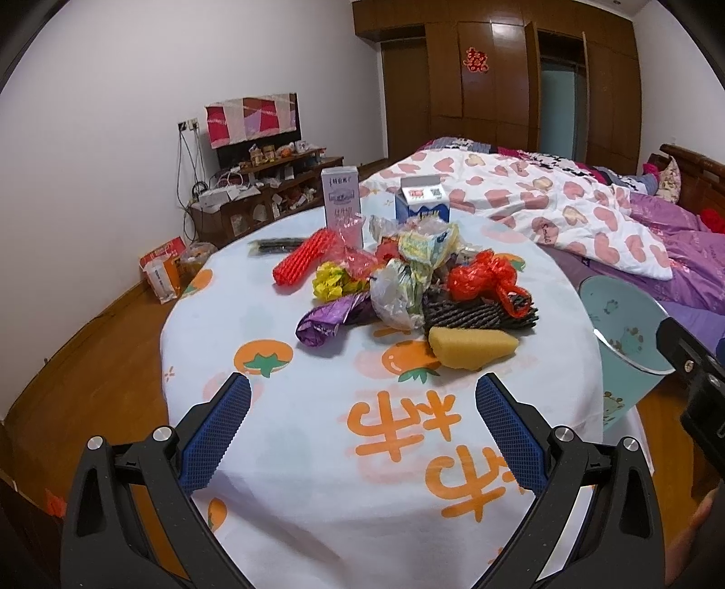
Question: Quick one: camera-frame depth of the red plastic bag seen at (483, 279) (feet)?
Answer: Around 0.9 feet.

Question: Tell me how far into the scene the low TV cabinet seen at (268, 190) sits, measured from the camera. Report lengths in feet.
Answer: It's about 6.2 feet away.

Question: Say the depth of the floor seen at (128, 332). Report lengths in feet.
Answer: It's roughly 4.3 feet from the lens.

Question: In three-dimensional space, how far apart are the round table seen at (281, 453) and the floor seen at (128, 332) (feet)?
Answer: Looks like 5.9 feet.

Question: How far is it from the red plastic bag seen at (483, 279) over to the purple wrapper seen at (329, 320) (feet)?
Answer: approx 0.5 feet

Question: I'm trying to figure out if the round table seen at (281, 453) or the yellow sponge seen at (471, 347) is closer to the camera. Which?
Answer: The round table.

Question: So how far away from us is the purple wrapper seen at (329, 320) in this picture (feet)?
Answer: It's roughly 0.9 feet from the lens.

